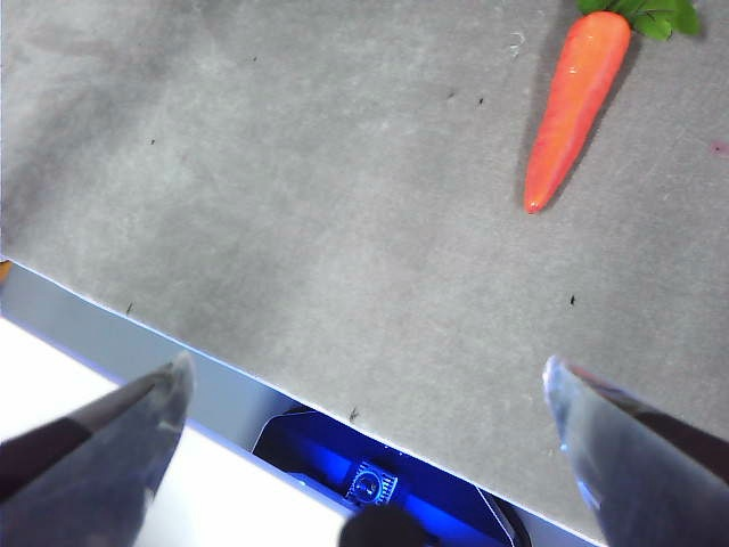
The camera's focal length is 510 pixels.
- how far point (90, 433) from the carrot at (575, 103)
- 34.0 centimetres
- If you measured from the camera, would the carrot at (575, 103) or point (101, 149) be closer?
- the carrot at (575, 103)
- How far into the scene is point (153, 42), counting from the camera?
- 52.0 centimetres
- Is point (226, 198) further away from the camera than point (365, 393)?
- yes
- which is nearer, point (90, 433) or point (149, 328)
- point (90, 433)
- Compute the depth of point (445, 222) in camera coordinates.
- 37.0 centimetres
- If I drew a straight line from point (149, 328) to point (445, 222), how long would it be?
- 25.4 centimetres
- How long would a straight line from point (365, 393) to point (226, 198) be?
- 20.5 centimetres
